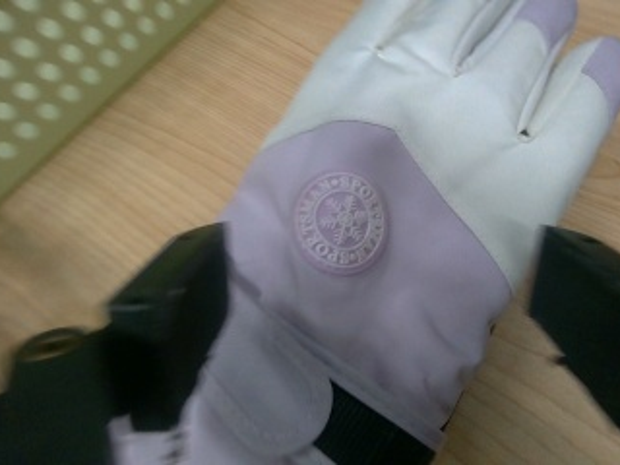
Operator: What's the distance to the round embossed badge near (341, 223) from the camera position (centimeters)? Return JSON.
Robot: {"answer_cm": 12}
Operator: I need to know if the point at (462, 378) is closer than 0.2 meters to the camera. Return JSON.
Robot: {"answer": true}
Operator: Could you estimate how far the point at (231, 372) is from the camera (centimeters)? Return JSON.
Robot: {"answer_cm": 10}
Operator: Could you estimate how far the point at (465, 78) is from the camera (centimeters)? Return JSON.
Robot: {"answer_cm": 13}
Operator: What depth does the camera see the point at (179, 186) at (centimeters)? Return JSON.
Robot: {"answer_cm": 23}
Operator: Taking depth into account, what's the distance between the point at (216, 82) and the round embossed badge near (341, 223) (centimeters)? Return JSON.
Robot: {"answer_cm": 18}
